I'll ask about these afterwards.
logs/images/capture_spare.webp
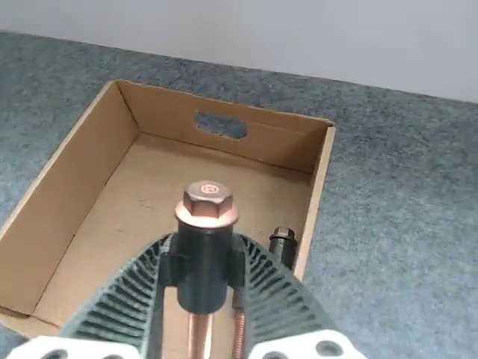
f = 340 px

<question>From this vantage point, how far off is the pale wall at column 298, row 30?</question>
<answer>It's about 320 millimeters away.</answer>
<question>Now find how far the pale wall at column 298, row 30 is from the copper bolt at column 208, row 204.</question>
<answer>Close to 266 millimeters.</answer>
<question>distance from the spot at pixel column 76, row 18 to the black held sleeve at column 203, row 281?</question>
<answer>roughly 401 millimeters</answer>
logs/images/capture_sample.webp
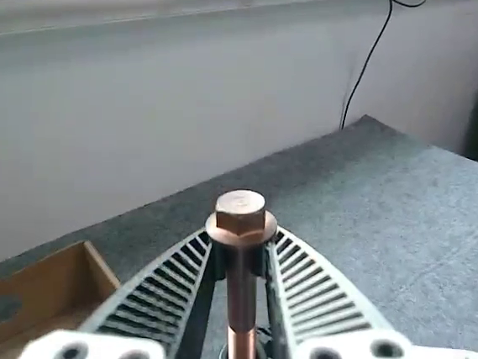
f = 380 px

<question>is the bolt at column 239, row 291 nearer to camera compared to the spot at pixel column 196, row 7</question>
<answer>Yes.</answer>
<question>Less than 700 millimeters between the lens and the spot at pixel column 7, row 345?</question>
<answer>Yes.</answer>
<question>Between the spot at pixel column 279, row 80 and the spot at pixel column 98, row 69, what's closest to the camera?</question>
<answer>The spot at pixel column 98, row 69 is closer.</answer>
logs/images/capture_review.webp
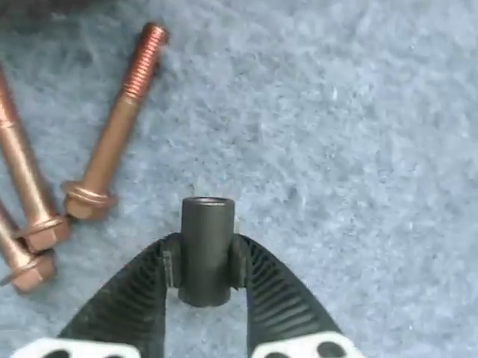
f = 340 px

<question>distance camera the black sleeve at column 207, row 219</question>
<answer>The depth is 110 millimeters.</answer>
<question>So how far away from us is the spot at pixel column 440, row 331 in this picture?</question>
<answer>Estimated at 147 millimeters.</answer>
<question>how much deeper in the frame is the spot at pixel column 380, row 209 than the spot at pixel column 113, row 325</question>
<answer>It's 57 millimeters farther away.</answer>
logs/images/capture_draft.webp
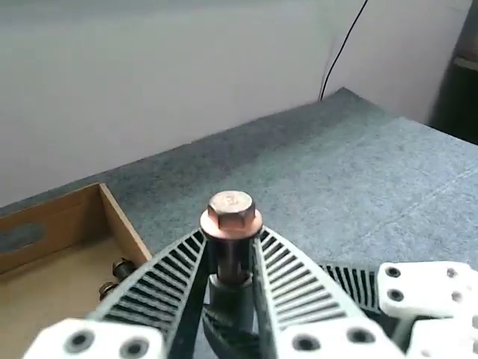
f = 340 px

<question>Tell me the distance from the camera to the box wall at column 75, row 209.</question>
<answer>About 347 millimeters from the camera.</answer>
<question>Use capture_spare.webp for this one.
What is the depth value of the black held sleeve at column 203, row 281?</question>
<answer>Looks like 113 millimeters.</answer>
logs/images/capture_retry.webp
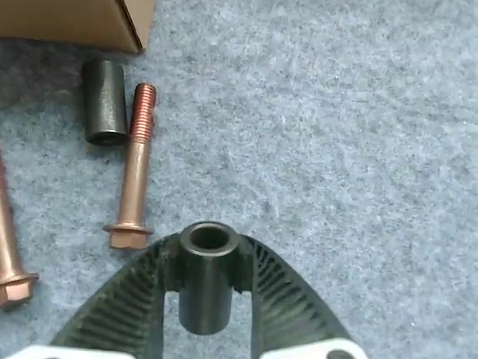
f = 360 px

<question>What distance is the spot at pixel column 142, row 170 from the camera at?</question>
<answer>158 millimeters.</answer>
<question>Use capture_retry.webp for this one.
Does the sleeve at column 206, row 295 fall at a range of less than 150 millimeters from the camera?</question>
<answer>Yes.</answer>
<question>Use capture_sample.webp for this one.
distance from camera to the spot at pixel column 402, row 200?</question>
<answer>About 538 millimeters from the camera.</answer>
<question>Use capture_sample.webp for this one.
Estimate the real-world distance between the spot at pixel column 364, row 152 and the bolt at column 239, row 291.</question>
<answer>It comes to 584 millimeters.</answer>
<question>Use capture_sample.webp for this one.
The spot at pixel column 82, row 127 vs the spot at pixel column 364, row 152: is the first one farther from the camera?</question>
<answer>No.</answer>
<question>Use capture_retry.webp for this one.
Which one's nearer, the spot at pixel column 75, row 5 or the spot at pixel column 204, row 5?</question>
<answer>Going with the spot at pixel column 75, row 5.</answer>
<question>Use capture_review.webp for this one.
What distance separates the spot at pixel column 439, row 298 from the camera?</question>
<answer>Maybe 145 millimeters.</answer>
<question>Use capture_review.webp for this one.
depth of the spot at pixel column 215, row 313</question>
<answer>I'd say 142 millimeters.</answer>
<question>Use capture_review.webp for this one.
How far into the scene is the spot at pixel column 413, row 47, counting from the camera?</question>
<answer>About 128 millimeters.</answer>
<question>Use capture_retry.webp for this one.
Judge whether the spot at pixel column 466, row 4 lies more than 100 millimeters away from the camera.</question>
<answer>Yes.</answer>
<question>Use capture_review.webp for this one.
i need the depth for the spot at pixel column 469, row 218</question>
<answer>Depth: 140 millimeters.</answer>
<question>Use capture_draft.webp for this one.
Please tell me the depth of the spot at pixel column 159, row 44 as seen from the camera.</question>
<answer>Close to 446 millimeters.</answer>
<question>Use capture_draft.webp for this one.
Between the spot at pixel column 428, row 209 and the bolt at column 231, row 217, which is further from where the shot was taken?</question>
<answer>The spot at pixel column 428, row 209 is the more distant one.</answer>
